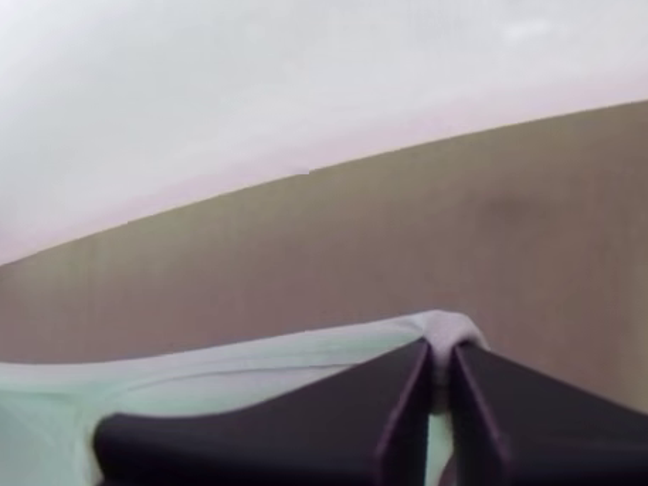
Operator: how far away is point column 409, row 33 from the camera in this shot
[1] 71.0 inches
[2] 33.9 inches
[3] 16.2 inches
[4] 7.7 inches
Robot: 4
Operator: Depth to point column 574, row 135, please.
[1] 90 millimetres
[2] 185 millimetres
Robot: 2
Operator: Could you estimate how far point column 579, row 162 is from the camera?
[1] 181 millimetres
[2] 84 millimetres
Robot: 1
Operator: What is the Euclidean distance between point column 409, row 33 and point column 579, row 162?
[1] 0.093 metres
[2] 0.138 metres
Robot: 1
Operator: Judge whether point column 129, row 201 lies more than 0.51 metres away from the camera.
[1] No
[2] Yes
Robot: 1
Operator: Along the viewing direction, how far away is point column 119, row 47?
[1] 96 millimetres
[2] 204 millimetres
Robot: 2
